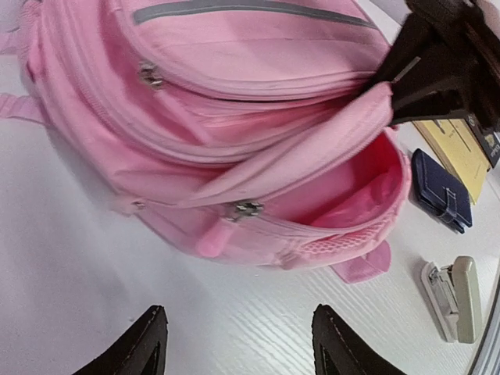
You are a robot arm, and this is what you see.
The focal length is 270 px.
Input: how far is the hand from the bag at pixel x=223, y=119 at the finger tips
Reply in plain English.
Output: The gap between the jaw tips and the bag at pixel x=223, y=119 is about 83 millimetres.
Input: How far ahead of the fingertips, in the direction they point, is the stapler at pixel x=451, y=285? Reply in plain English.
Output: The along-axis distance from the fingertips to the stapler at pixel x=451, y=285 works out to 67 millimetres.
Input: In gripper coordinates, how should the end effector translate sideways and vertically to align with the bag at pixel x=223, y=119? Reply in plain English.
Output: To line the gripper up with the bag at pixel x=223, y=119 in its own frame, it should move 10 millimetres to the left and 63 millimetres up.
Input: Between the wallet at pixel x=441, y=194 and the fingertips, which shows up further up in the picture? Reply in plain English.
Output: In the picture, the wallet at pixel x=441, y=194 appears further up.
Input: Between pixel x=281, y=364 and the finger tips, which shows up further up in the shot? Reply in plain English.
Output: In the shot, the finger tips appear further up.
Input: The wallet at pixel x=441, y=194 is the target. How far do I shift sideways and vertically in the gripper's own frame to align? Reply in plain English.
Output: In gripper coordinates, pointing the fingers straight at the wallet at pixel x=441, y=194 calls for a shift of 226 millimetres to the right and 31 millimetres down.
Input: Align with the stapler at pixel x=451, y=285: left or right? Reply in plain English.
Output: Relative to my fingers, the stapler at pixel x=451, y=285 is on my right.
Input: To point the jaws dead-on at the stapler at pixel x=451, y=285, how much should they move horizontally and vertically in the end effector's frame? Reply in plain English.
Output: The alignment correction needed for the stapler at pixel x=451, y=285 in the gripper's own frame is 203 millimetres to the right and 85 millimetres down.
